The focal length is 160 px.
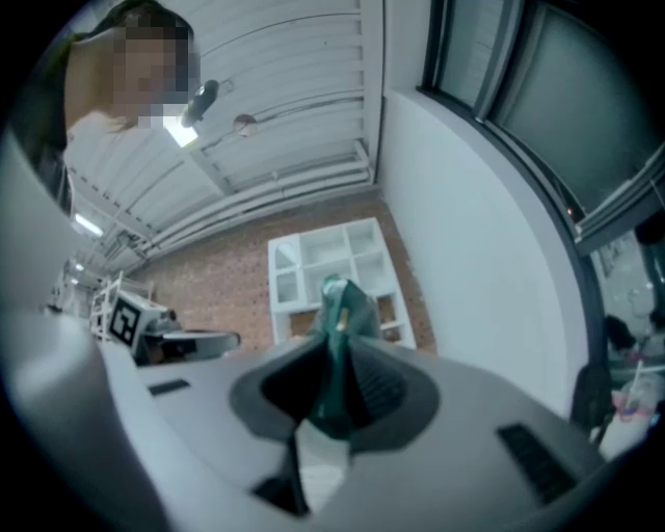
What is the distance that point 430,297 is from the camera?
4.055 ft

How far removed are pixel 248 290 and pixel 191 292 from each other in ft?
3.282

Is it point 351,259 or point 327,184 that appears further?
point 327,184

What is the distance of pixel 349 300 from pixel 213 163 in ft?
7.343

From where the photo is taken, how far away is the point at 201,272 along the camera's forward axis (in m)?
1.726

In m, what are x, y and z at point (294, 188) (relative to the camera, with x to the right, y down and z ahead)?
(-0.458, -0.808, 1.600)

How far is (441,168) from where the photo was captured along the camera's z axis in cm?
73.9

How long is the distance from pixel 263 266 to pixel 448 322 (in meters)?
1.827

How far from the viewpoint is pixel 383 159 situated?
1494mm

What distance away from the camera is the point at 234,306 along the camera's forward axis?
4.984 ft

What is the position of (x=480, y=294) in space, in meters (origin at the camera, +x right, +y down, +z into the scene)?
(0.773, 0.176, 0.652)

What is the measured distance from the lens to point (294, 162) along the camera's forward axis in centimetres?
167.5

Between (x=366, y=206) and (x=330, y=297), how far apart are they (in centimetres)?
183.5

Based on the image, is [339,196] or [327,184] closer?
[327,184]

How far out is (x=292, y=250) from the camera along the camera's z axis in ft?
4.300

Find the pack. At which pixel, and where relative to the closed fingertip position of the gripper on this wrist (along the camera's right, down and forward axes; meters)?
(342, 302), offset (0.012, -0.022, 0.010)

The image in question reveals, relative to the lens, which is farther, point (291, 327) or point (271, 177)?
point (271, 177)

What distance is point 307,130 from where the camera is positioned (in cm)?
135.5
